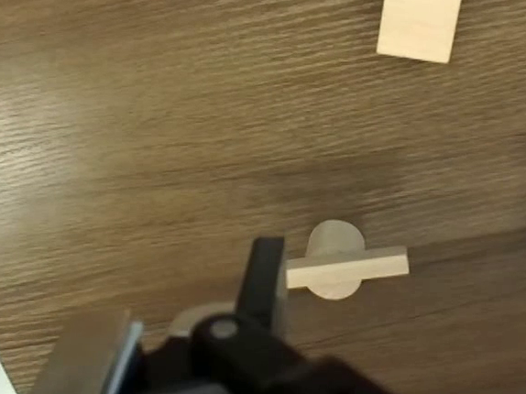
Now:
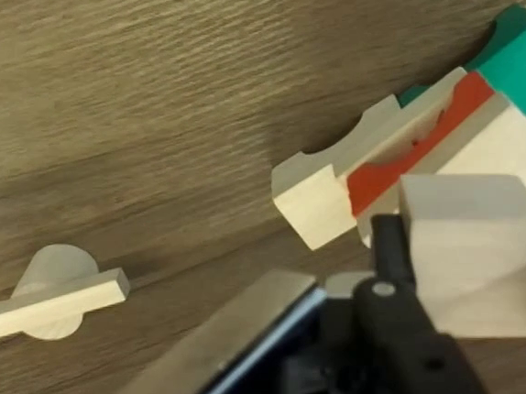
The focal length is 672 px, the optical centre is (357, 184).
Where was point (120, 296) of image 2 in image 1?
[404, 269]
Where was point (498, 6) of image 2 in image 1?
out of view
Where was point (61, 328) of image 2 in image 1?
[340, 290]
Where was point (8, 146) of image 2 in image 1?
[323, 130]
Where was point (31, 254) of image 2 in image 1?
[313, 225]
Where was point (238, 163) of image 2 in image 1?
[507, 173]
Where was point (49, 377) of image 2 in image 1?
[292, 337]
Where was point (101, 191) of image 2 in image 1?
[385, 179]
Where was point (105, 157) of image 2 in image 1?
[398, 151]
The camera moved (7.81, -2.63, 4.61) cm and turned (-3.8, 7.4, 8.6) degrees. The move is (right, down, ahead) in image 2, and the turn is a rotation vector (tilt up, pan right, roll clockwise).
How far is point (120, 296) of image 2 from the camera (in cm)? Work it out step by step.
Match in image 1: (404, 269)
Lens distortion: small
Corrected for the turn = (404, 269) rotated by (3.8, -7.4, -8.6) degrees = (326, 223)
Disparity in x = 326 − 120 = 206 px
Pixels from centre = 326 − 357 = -31 px
Depth = (focal length × move right − pixels from centre × move ahead) ÷ disparity = (672 × 7.81 − (-31) × 4.61) ÷ 206 = (5248.32 − (-142.91)) ÷ 206 = 5391.23 ÷ 206 = 26.2 cm
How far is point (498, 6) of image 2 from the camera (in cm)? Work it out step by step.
Match in image 1: out of view, so can't triangulate
Depth ≈ 26.6 cm
